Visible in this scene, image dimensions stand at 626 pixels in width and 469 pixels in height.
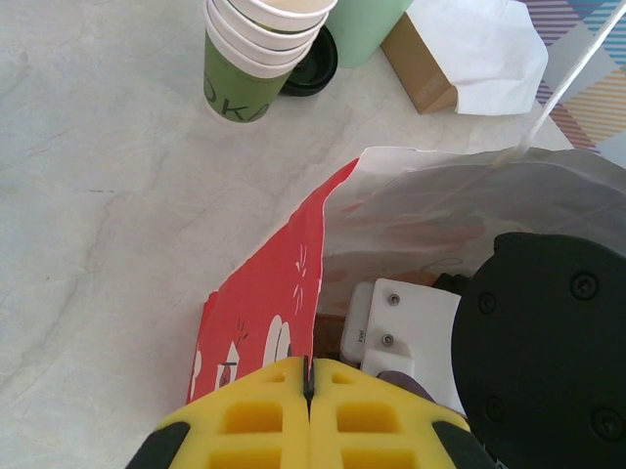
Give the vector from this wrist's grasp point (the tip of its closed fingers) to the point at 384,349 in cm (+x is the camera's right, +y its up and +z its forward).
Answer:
(3.5, -1.7, 8.3)

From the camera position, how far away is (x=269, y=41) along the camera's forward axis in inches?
10.26

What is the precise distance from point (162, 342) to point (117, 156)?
0.164 meters

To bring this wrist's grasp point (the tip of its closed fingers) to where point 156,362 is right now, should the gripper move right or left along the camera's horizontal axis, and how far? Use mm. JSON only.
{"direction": "left", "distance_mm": 118}

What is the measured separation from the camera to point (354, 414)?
0.071m

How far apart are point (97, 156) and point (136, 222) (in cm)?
6.7

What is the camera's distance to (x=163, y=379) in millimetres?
296

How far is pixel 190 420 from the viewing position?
6.4 cm

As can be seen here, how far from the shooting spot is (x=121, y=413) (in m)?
0.280

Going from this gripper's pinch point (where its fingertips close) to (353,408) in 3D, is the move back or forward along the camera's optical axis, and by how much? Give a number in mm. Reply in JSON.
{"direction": "back", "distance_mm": 22}

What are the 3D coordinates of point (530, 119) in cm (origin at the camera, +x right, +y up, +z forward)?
(33.3, 17.3, 56.7)

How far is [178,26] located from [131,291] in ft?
0.899

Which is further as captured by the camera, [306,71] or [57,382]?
[306,71]

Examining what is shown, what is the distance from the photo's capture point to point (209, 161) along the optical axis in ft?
1.189

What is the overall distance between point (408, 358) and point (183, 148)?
0.918 feet

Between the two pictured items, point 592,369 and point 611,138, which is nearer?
point 592,369

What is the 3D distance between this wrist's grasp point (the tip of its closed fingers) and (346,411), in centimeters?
2.4

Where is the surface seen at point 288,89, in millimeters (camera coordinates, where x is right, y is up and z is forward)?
(-20, 151, 396)

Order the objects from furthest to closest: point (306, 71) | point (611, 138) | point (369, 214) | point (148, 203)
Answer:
1. point (611, 138)
2. point (306, 71)
3. point (148, 203)
4. point (369, 214)

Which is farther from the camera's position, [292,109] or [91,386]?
[292,109]

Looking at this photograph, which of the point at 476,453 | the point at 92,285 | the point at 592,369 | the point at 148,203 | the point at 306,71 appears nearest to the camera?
the point at 476,453

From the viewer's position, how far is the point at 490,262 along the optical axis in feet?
0.362

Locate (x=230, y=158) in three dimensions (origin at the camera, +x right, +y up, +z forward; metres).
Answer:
(-0.074, 0.074, 0.371)

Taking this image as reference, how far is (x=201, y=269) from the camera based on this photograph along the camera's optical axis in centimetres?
33.1

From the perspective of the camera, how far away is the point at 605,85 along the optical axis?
1.900ft

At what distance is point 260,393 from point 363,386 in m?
0.020

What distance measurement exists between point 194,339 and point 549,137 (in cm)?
57.2
